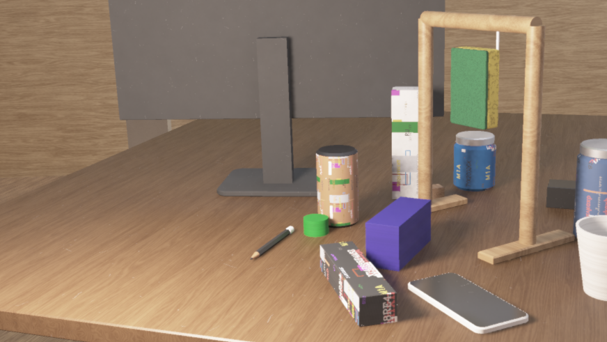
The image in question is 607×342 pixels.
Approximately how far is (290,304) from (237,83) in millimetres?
599

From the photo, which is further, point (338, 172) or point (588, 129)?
point (588, 129)

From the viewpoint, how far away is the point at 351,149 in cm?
124.1

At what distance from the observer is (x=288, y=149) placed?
1460 millimetres

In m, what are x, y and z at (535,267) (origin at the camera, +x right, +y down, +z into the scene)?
(0.313, 0.131, 1.064)

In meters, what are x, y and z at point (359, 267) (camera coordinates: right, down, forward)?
(0.070, 0.121, 0.986)

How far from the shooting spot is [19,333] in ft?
9.03

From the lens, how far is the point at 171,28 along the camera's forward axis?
57.31 inches

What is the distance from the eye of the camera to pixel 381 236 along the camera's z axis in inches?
42.03

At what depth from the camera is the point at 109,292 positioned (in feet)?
3.40

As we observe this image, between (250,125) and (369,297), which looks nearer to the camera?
(369,297)

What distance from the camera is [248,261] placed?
1124 millimetres

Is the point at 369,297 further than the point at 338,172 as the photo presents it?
No

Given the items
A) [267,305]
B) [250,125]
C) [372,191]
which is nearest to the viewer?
[267,305]

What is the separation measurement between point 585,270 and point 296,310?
1.173ft

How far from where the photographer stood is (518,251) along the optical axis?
1.10m

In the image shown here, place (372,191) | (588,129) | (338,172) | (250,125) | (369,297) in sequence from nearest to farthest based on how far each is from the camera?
1. (369,297)
2. (338,172)
3. (372,191)
4. (588,129)
5. (250,125)

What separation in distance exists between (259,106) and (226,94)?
0.07 meters

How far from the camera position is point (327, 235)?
122.1 cm

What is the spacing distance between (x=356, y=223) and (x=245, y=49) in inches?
15.97

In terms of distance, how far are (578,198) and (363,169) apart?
0.53 m

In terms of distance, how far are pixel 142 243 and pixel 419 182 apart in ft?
1.50

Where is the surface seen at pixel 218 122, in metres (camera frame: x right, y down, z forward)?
(-0.228, -0.132, 2.129)
